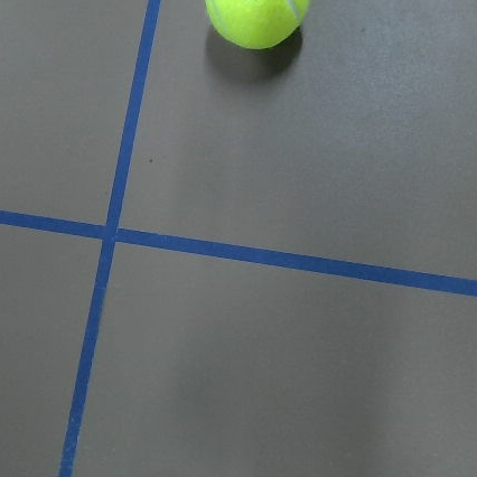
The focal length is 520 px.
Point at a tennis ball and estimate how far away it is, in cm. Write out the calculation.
Position in the image: (256, 5)
Edges: (206, 7), (307, 7)
Size in pixels = 307 - 206 = 101 px
Real size ≈ 6.5 cm
Depth = focal length * real size / size in pixels = 520 * 6.5 / 101 = 33.5 cm
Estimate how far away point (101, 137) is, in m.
0.387
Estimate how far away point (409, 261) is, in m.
0.337
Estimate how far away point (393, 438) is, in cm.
32.7
